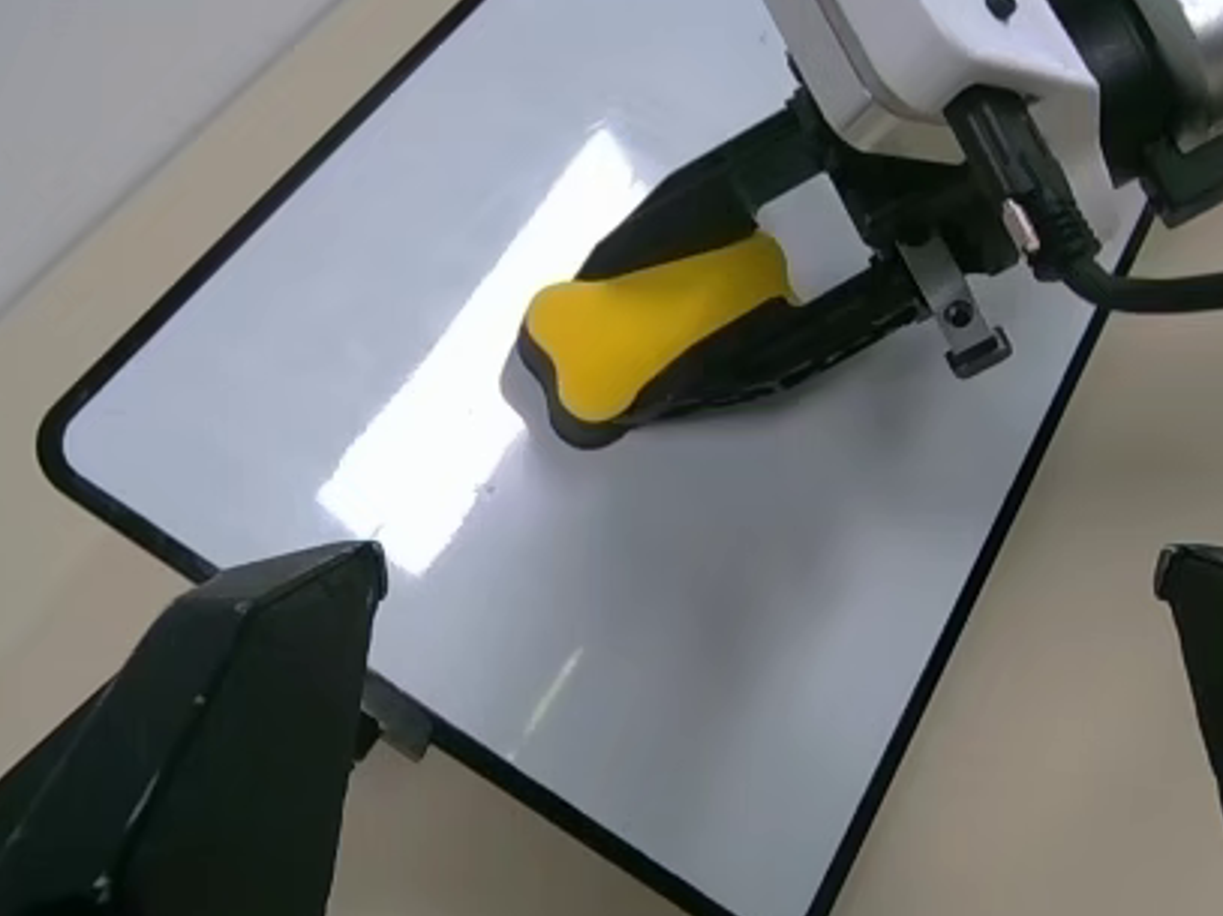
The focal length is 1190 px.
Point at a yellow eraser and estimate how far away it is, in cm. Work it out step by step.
Pixel: (641, 331)
Endpoints: (554, 366), (780, 248)
Apparent size = √((780 − 554)² + (366 − 248)²) = 255 px
Physical size ≈ 5.4 cm
Distance = focal length × physical size ÷ apparent size = 1190 × 5.4 ÷ 255 = 25.2 cm
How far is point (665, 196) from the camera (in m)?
0.246
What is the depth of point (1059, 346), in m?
0.321
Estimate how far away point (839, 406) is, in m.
0.294
